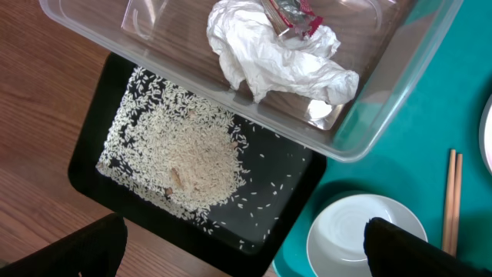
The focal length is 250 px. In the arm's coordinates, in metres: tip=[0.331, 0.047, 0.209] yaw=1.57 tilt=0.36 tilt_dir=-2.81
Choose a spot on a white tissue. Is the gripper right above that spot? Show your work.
White tissue: pixel (287, 65)
Going straight down, the gripper lands at: (268, 146)
Offset right in the image ≈ 0.020 m
Offset up in the image ≈ 0.087 m
Image right, in the arm's axes = (cos(yaw), sin(yaw)) = (cos(1.57), sin(1.57)) = (0.001, 1.000)
Image up, in the arm's axes = (-sin(yaw), cos(yaw)) = (-1.000, 0.001)
Move = offset right · image right + offset up · image up = 0.020 · (0.001, 1.000) + 0.087 · (-1.000, 0.001) = (-0.087, 0.020) m
New position = tip + move = (0.331, 0.047) + (-0.087, 0.020) = (0.244, 0.067) m
Length of the move = √((-0.087)² + 0.020²) = 0.089 m
Lined up (within 0.02 m)? 0.089 ≥ 0.02, so no
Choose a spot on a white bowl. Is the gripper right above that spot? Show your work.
White bowl: pixel (337, 258)
Going straight down, the gripper lands at: (268, 146)
Offset right in the image ≈ 0.088 m
Offset up in the image ≈ -0.139 m
Image right, in the arm's axes = (cos(yaw), sin(yaw)) = (cos(1.57), sin(1.57)) = (0.001, 1.000)
Image up, in the arm's axes = (-sin(yaw), cos(yaw)) = (-1.000, 0.001)
Move = offset right · image right + offset up · image up = 0.088 · (0.001, 1.000) + (-0.139) · (-1.000, 0.001) = (0.139, 0.088) m
New position = tip + move = (0.331, 0.047) + (0.139, 0.088) = (0.470, 0.135) m
Length of the move = √(0.139² + 0.088²) = 0.165 m
Lined up (within 0.02 m)? 0.165 ≥ 0.02, so no
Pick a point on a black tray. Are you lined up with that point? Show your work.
Black tray: pixel (247, 261)
Going straight down, the gripper lands at: (268, 146)
Offset right in the image ≈ -0.025 m
Offset up in the image ≈ -0.152 m
Image right, in the arm's axes = (cos(yaw), sin(yaw)) = (cos(1.57), sin(1.57)) = (0.001, 1.000)
Image up, in the arm's axes = (-sin(yaw), cos(yaw)) = (-1.000, 0.001)
Move = offset right · image right + offset up · image up = -0.025 · (0.001, 1.000) + (-0.152) · (-1.000, 0.001) = (0.152, -0.025) m
New position = tip + move = (0.331, 0.047) + (0.152, -0.025) = (0.483, 0.022) m
Length of the move = √(0.152² + (-0.025)²) = 0.154 m
Lined up (within 0.02 m)? 0.154 ≥ 0.02, so no
